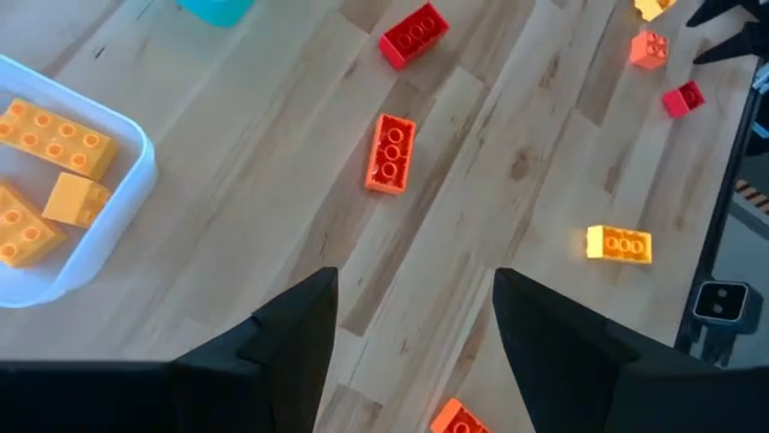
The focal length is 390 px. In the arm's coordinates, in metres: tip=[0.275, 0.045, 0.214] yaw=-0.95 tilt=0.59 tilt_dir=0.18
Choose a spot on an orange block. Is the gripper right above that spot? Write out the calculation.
Orange block: pixel (30, 235)
Going straight down, the gripper lands at: (326, 290)
Error right in the picture ≈ -0.203 m
Error up in the picture ≈ 0.037 m
Picture right, in the arm's axes = (cos(yaw), sin(yaw)) = (cos(-0.95), sin(-0.95)) = (0.582, -0.813)
Picture up, in the arm's axes = (-sin(yaw), cos(yaw)) = (0.813, 0.582)
Move = error right · picture right + error up · picture up = -0.203 · (0.582, -0.813) + 0.037 · (0.813, 0.582) = (-0.088, 0.187) m
New position = tip + move = (0.275, 0.045) + (-0.088, 0.187) = (0.187, 0.232) m
Length of the move = √((-0.088)² + 0.187²) = 0.207 m
Lined up (within 0.02 m)? 0.207 ≥ 0.02, so no
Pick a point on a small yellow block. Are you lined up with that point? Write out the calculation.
Small yellow block: pixel (615, 244)
Going straight down, the gripper lands at: (326, 290)
Error right in the picture ≈ 0.289 m
Error up in the picture ≈ 0.043 m
Picture right, in the arm's axes = (cos(yaw), sin(yaw)) = (cos(-0.95), sin(-0.95)) = (0.582, -0.813)
Picture up, in the arm's axes = (-sin(yaw), cos(yaw)) = (0.813, 0.582)
Move = error right · picture right + error up · picture up = 0.289 · (0.582, -0.813) + 0.043 · (0.813, 0.582) = (0.203, -0.210) m
New position = tip + move = (0.275, 0.045) + (0.203, -0.210) = (0.478, -0.165) m
Length of the move = √(0.203² + (-0.210)²) = 0.292 m
Lined up (within 0.02 m)? 0.292 ≥ 0.02, so no
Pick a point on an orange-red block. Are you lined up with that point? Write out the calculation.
Orange-red block: pixel (388, 160)
Going straight down, the gripper lands at: (326, 290)
Error right in the picture ≈ 0.049 m
Error up in the picture ≈ 0.112 m
Picture right, in the arm's axes = (cos(yaw), sin(yaw)) = (cos(-0.95), sin(-0.95)) = (0.582, -0.813)
Picture up, in the arm's axes = (-sin(yaw), cos(yaw)) = (0.813, 0.582)
Move = error right · picture right + error up · picture up = 0.049 · (0.582, -0.813) + 0.112 · (0.813, 0.582) = (0.120, 0.025) m
New position = tip + move = (0.275, 0.045) + (0.120, 0.025) = (0.395, 0.070) m
Length of the move = √(0.120² + 0.025²) = 0.123 m
Lined up (within 0.02 m)? 0.123 ≥ 0.02, so no
